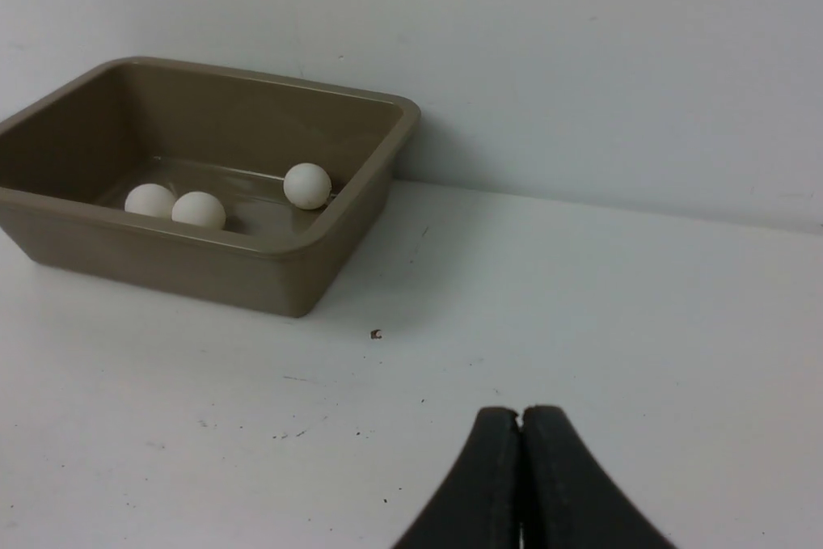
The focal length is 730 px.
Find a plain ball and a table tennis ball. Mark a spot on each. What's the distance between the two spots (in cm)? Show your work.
Plain ball: at (151, 200), depth ≈ 59.5 cm
Table tennis ball: at (305, 182), depth ≈ 62.3 cm
Difference across the image ≈ 11.8 cm
Depth difference = 62.3 − 59.5 = 2.8 cm
Straight-line distance = √(difference across the image² + depth difference²) = √(11.8² + 2.8²) = 12.1 cm
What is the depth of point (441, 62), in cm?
61.5
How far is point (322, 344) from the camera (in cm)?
52.1
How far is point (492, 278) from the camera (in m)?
0.582
